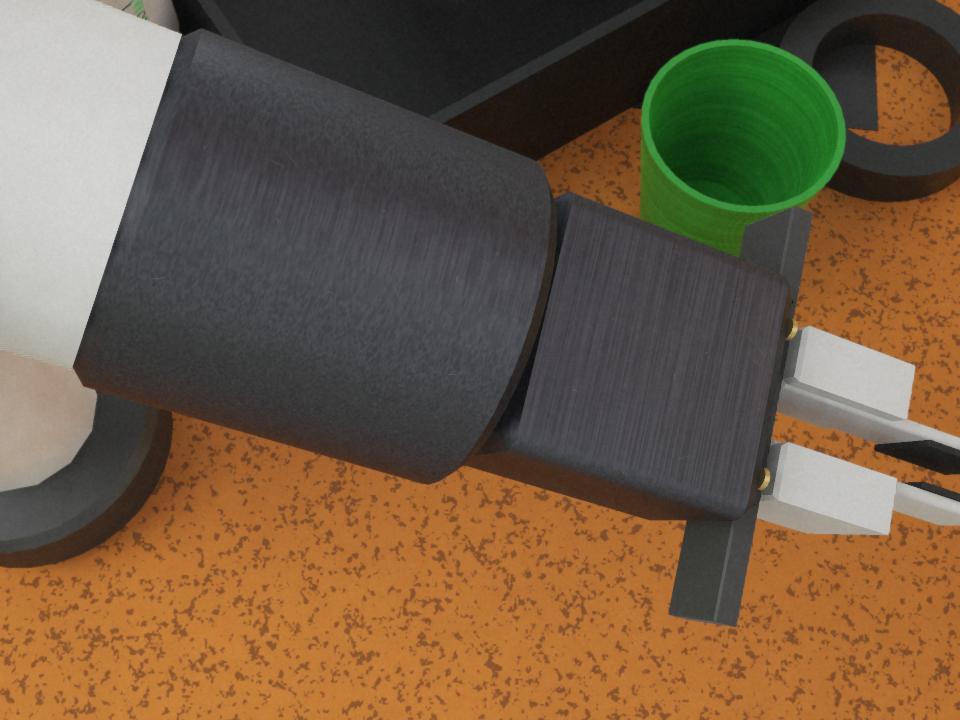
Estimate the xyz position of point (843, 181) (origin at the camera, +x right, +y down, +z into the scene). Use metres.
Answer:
(0.173, -0.085, 0.552)

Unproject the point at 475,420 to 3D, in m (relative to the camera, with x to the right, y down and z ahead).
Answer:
(-0.001, 0.011, 0.216)

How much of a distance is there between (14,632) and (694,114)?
363 mm

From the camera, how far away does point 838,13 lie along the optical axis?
1.873 feet

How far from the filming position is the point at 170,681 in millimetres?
469

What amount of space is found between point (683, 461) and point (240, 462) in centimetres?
30.6

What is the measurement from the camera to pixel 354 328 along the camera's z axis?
8.02 inches

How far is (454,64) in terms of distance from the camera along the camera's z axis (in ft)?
1.906

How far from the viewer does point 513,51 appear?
1.918 ft

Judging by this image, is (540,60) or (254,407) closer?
(254,407)

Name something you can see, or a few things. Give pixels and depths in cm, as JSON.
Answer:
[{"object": "cup", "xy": [735, 140], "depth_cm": 52.9}]

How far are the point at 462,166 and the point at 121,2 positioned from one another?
12.57 inches

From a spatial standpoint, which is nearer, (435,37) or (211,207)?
(211,207)

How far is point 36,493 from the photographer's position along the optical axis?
461 millimetres

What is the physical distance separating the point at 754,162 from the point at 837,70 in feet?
0.313

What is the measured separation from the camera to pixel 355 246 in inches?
7.94

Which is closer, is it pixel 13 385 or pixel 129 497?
pixel 13 385

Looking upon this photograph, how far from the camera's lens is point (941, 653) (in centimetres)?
47.8
